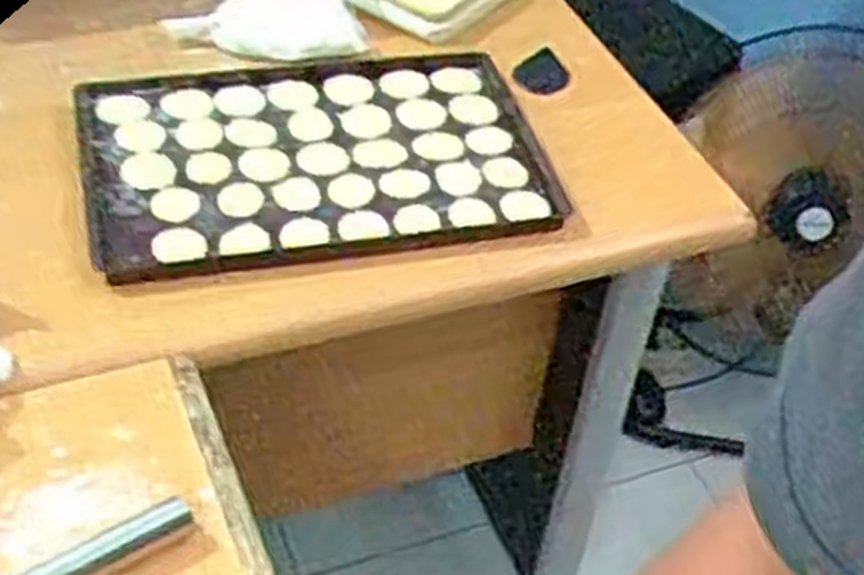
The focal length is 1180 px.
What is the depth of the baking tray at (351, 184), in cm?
96.5
